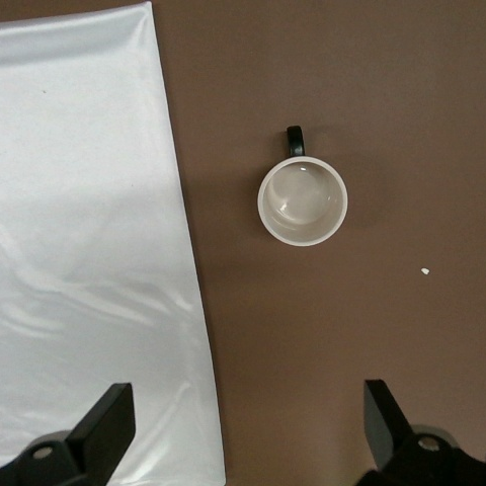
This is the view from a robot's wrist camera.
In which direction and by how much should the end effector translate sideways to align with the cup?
2.0 inches to the right.

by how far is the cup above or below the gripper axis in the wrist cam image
3.3 inches up.

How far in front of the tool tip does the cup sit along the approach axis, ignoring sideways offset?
13.4 inches.

